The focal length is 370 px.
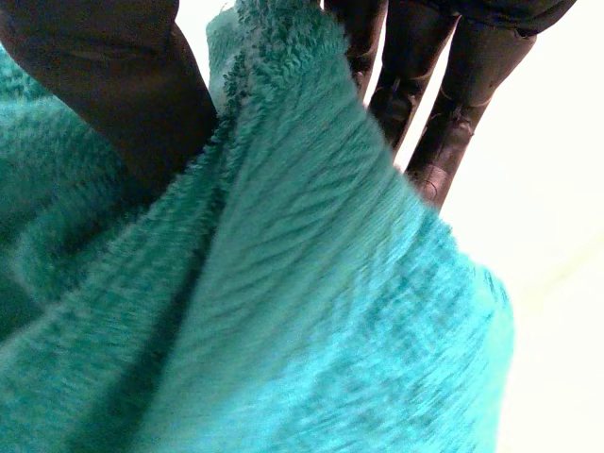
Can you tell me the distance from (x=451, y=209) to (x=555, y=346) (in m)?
0.22

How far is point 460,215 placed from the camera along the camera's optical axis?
55.5 cm

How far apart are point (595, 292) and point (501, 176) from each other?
190 mm

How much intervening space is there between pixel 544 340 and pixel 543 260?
0.332 feet

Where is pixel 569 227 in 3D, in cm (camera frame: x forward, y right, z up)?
(48.3, 35.5, -0.6)

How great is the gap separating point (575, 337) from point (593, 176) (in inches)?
8.37

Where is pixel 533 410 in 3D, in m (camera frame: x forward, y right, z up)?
(0.442, 0.282, -0.224)

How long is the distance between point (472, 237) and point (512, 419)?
0.776ft

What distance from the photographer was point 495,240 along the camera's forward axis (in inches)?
20.50

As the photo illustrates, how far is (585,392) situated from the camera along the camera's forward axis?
1.393 ft

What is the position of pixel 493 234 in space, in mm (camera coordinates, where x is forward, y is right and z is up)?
(525, 276, -16)

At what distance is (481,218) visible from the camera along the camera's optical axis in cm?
53.9

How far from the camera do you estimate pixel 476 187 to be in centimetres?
55.7

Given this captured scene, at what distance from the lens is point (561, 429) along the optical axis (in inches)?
16.72

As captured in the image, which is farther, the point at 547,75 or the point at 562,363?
the point at 547,75

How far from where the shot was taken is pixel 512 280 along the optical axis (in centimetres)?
49.5

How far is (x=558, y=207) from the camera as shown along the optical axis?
0.50m

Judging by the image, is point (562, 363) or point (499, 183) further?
point (499, 183)

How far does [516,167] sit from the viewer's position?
0.54 metres

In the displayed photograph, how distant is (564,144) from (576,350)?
27.6 cm
